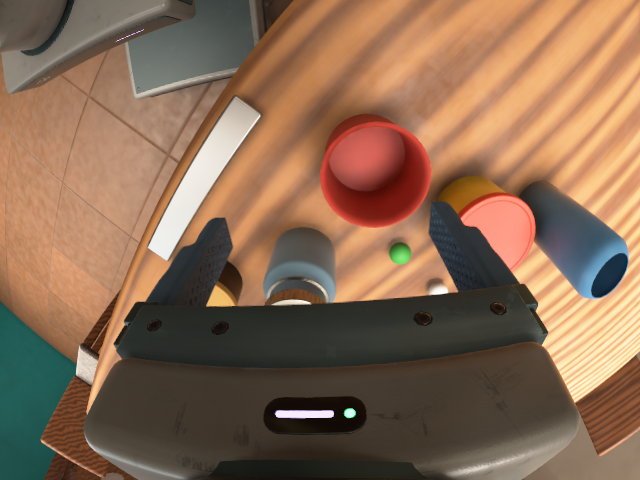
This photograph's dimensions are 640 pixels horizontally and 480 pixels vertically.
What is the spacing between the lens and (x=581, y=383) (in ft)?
2.023

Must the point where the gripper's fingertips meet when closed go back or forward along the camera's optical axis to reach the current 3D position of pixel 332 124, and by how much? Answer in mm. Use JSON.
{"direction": "forward", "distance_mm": 144}

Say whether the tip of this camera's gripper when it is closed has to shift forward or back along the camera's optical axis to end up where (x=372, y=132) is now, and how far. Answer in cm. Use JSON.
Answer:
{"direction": "forward", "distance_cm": 14.4}

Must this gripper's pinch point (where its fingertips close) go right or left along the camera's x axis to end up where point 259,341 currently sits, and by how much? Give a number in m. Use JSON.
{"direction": "left", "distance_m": 0.019}

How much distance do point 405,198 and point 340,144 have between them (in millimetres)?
91

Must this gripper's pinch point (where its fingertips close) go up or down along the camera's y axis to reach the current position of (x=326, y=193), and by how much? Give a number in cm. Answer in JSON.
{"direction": "up", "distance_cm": 3.2}

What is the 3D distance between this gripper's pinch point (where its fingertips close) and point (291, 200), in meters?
0.198

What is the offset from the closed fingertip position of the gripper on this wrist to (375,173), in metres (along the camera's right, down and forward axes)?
(0.057, -0.066, 0.167)

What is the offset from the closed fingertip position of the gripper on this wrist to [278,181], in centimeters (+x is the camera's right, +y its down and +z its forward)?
(-5.2, -5.9, 17.9)

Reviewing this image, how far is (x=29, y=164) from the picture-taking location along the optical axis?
1.097 m

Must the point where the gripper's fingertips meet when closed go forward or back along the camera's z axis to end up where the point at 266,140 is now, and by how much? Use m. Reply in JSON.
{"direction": "forward", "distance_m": 0.154}

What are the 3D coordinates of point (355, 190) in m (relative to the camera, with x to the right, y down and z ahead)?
(0.040, -0.056, 0.340)

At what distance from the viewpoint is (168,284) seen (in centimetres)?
11.1

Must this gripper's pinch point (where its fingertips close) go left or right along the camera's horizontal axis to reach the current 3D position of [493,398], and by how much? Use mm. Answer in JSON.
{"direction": "right", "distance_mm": 29}

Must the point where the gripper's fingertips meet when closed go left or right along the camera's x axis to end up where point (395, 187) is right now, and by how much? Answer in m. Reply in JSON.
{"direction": "right", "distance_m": 0.077}

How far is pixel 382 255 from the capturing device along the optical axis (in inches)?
15.36

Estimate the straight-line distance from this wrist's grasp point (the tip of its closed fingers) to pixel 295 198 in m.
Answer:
0.196

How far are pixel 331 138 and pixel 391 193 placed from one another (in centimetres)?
8.8

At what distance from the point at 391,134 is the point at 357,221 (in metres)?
0.108

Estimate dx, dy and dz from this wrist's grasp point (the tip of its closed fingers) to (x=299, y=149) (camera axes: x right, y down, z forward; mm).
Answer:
(-27, -90, 159)
